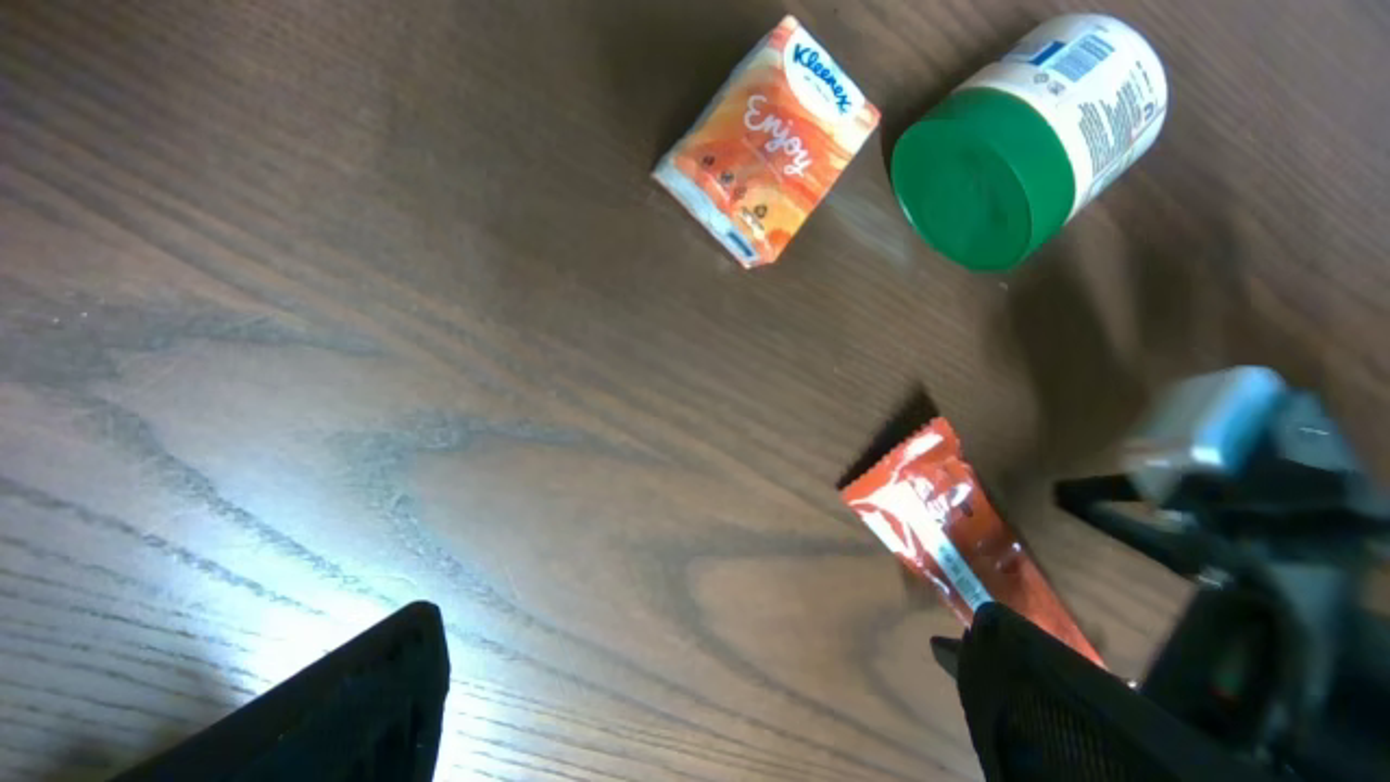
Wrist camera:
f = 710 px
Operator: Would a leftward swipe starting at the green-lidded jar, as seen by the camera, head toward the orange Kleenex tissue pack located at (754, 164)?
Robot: Yes.
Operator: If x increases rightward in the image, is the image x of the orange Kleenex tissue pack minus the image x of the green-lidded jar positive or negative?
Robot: Negative.
